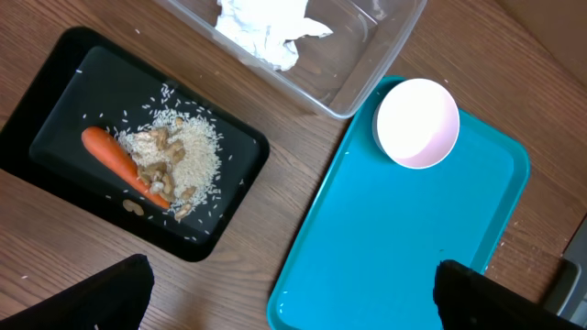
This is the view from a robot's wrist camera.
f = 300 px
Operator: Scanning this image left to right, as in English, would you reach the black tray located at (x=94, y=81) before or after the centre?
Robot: before
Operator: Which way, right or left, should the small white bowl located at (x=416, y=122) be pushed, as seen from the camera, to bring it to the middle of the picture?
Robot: left
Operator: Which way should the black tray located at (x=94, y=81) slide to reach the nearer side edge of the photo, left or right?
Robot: left
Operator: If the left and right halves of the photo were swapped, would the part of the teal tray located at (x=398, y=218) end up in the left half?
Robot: yes
